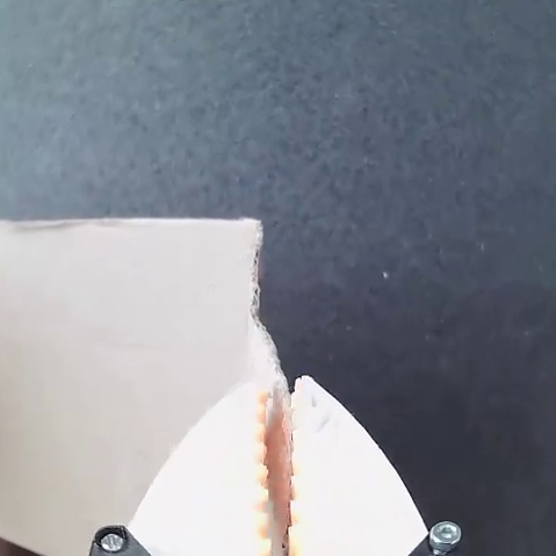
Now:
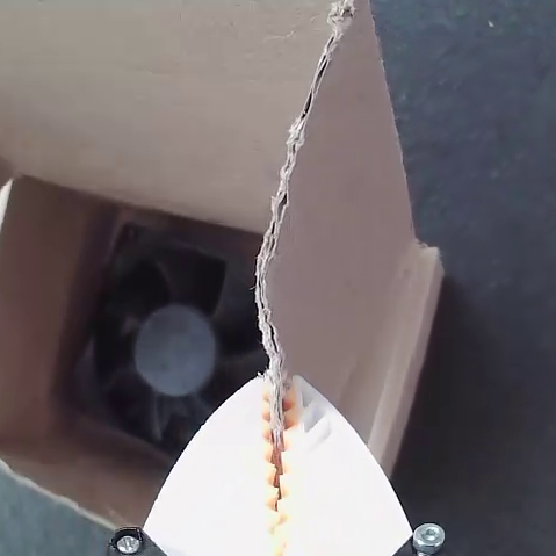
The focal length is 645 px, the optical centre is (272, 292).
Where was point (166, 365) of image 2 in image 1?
out of view
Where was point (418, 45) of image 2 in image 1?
[304, 314]
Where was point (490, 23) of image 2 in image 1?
[385, 274]
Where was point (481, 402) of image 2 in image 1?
out of view
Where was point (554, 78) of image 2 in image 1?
[459, 333]
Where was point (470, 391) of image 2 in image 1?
out of view
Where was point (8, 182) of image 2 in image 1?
out of view
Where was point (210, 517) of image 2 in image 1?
moved
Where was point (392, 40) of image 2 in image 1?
[277, 309]
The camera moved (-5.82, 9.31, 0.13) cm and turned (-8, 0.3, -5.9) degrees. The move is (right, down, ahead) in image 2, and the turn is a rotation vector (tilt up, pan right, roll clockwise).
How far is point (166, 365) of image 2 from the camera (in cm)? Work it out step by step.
Same point in image 1: out of view, so can't triangulate
Depth by eye ≈ 28.8 cm
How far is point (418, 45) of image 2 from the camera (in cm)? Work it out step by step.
Same point in image 1: (304, 314)
Lens distortion: too large to triangulate
Depth by eye ≈ 28.7 cm
